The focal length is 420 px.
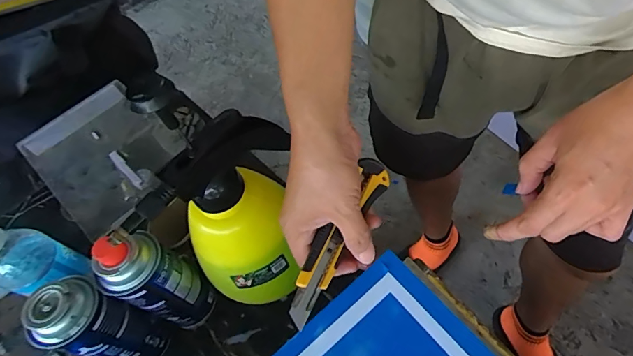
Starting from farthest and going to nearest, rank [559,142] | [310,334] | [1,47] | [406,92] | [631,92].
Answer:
[1,47]
[406,92]
[310,334]
[559,142]
[631,92]

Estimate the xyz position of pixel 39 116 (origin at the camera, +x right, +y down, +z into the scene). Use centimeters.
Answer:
(-42.5, -9.8, 69.6)

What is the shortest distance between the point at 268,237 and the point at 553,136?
28.9 centimetres

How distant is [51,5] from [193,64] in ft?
3.131

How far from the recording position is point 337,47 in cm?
33.6

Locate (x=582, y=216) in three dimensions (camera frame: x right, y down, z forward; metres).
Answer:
(0.210, 0.030, 0.310)

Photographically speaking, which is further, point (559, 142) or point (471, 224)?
point (471, 224)

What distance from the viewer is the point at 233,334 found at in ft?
1.816

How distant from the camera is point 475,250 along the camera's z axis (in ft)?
3.661

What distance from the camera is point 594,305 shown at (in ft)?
3.279

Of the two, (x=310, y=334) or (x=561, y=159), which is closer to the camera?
(x=561, y=159)

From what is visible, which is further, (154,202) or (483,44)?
(483,44)

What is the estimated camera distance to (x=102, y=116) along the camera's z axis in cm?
65.2

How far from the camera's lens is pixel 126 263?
0.431 meters

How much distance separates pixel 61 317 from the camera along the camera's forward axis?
0.413 meters

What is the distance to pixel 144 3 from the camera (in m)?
1.882

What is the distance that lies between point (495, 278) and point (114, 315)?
0.920 meters

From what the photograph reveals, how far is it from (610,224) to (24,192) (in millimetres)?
821

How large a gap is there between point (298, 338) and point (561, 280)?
0.503 meters

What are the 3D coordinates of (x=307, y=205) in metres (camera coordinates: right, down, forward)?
(-0.005, 0.022, 0.343)

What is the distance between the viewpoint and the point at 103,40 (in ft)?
2.401

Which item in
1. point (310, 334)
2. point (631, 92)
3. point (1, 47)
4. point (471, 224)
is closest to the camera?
point (631, 92)

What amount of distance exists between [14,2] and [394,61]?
657 mm
